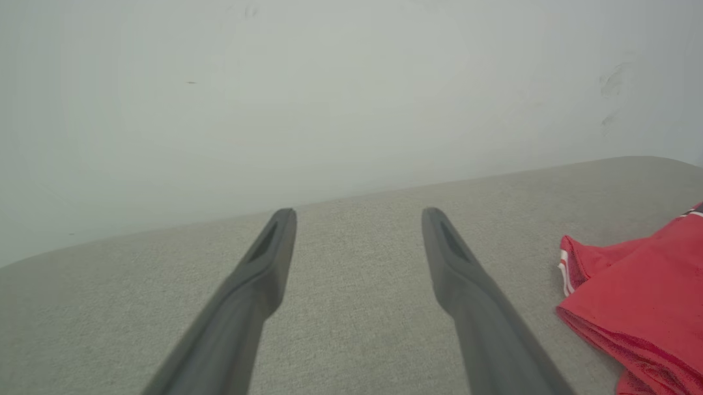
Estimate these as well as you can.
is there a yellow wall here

no

